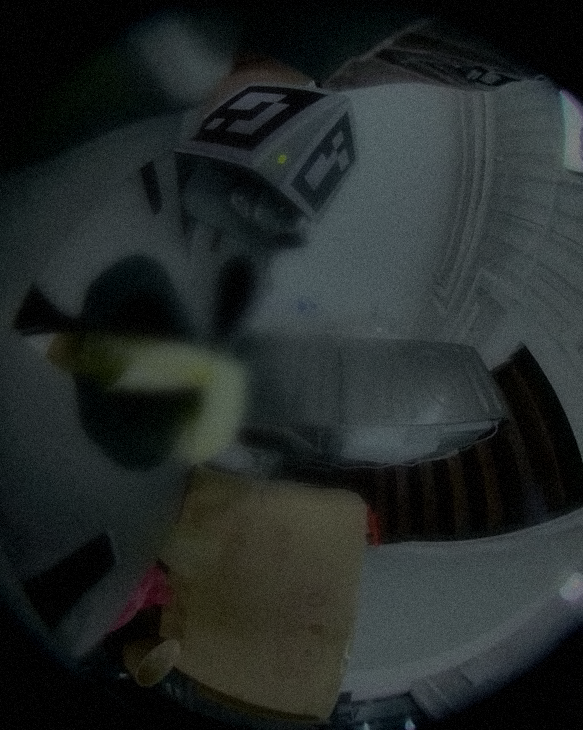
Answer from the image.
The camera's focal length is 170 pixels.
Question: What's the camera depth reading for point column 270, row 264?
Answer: approximately 14.0 centimeters

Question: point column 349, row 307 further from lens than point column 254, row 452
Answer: yes

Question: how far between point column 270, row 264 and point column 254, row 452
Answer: approximately 25.2 centimeters

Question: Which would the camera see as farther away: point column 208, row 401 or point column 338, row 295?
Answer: point column 338, row 295

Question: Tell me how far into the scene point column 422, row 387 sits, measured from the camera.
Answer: approximately 61.0 centimeters

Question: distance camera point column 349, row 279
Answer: approximately 198.9 centimeters

